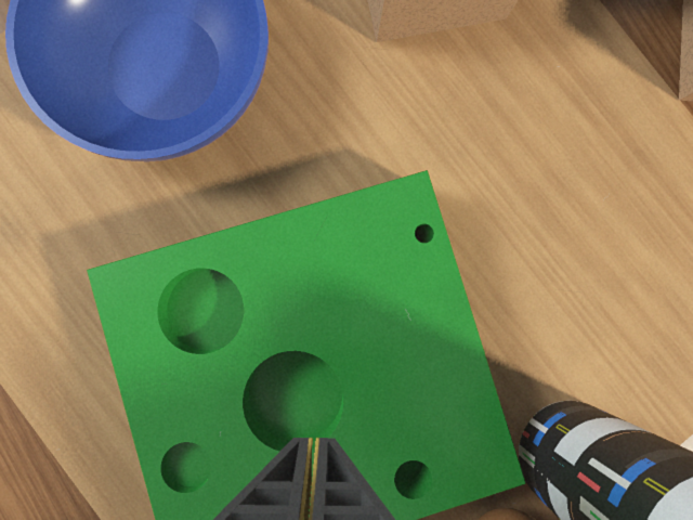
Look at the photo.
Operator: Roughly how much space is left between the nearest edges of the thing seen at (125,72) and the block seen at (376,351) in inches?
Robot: 1.5 in
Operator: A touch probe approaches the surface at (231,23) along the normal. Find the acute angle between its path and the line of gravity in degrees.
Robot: 37 degrees
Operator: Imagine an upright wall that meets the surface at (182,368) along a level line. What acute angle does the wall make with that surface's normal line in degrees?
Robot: 0 degrees
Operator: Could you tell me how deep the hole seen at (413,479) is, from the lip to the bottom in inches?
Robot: 0.8 in
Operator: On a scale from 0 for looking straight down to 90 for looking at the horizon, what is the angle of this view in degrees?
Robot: 4 degrees
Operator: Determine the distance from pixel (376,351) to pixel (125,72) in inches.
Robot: 7.4 in
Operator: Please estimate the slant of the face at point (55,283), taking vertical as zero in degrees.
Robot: 90 degrees
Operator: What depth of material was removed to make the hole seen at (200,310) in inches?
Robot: 0.5 in
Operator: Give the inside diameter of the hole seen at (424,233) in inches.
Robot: 0.3 in
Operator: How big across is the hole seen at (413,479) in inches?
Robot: 0.7 in
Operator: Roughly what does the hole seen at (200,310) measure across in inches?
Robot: 1.5 in
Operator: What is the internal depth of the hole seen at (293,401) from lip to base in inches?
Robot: 0.6 in
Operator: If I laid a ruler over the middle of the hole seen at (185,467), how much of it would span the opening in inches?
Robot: 0.8 in
